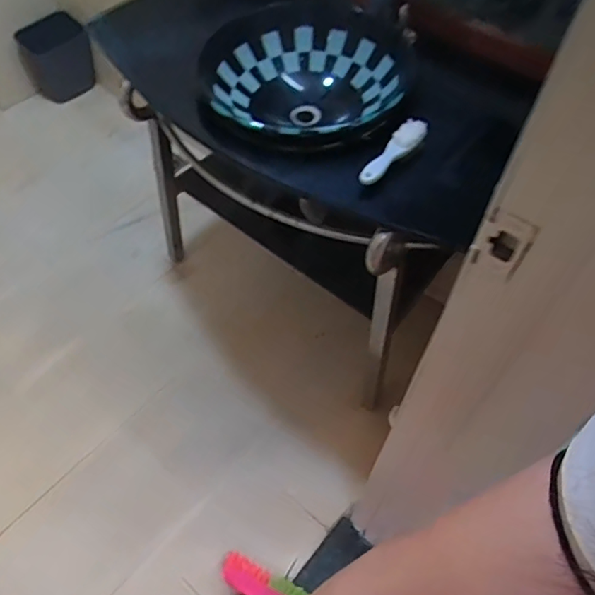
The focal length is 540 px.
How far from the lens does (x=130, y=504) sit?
4.613 feet

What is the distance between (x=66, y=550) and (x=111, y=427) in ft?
1.12

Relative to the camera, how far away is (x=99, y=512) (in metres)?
1.38

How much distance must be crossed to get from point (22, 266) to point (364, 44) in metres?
1.24

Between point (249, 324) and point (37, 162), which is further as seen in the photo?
point (37, 162)

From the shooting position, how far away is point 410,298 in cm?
112.2

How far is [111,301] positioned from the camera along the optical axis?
68.56 inches

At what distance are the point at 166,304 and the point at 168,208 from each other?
1.135ft

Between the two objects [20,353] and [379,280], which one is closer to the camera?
[379,280]

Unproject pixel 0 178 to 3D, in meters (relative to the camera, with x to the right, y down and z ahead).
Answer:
(-1.114, -0.446, 2.028)

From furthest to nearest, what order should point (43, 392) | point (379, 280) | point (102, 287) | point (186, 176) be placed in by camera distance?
point (102, 287) → point (43, 392) → point (186, 176) → point (379, 280)

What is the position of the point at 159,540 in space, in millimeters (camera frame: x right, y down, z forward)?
(-344, 606, 1345)

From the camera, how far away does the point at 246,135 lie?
937 mm

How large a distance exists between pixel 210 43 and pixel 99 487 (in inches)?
44.21

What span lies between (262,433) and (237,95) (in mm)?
906

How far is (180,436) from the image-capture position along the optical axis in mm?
1544

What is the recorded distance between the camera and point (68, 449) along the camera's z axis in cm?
148.9

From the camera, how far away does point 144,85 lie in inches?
40.73

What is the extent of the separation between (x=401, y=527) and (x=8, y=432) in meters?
1.08

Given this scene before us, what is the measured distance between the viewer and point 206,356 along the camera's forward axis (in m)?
1.71

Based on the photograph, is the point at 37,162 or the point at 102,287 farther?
the point at 37,162

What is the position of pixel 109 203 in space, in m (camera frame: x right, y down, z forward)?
(-0.605, -0.304, 1.743)

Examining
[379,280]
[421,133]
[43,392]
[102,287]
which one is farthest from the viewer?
[102,287]
